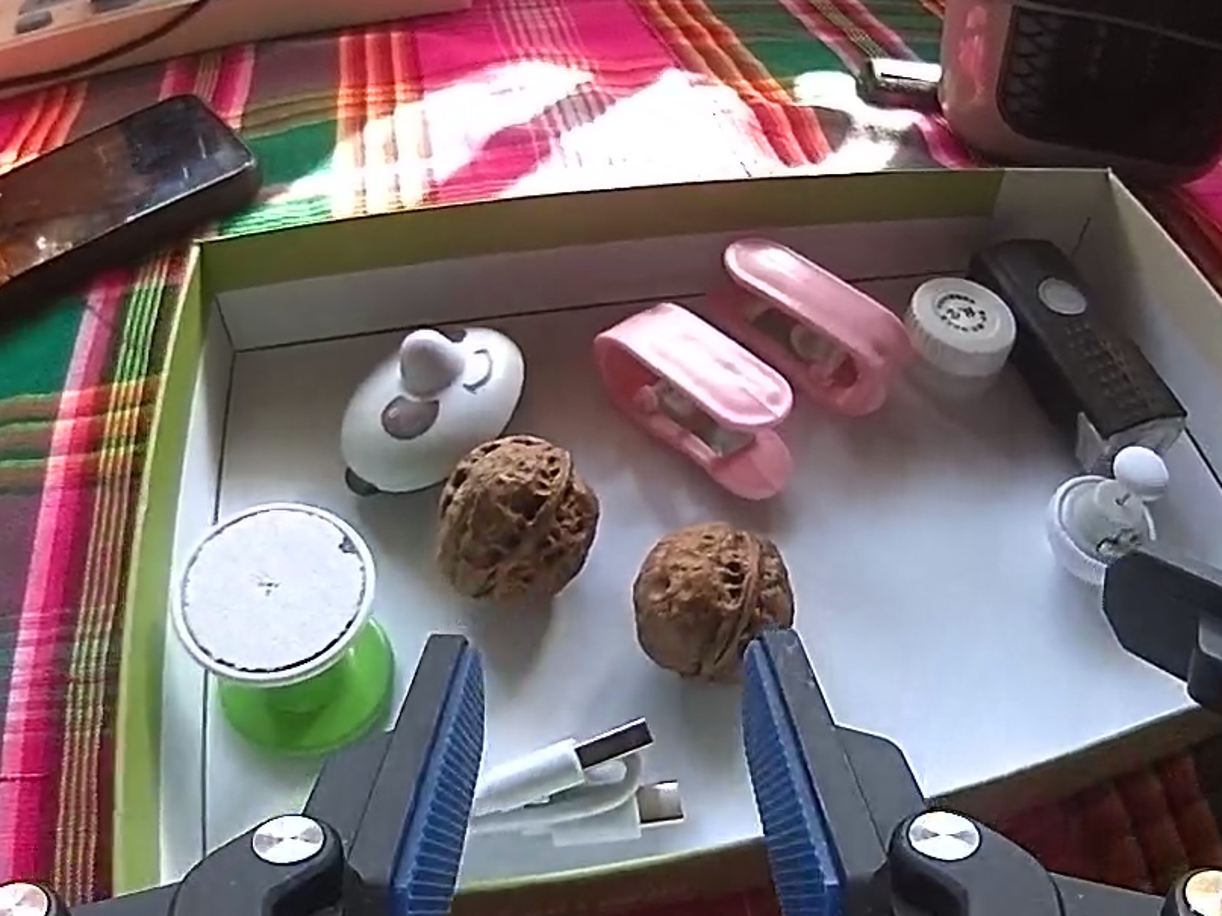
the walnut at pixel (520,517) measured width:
2.9 cm
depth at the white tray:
17.6 cm
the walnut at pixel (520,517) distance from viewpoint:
16.3 cm
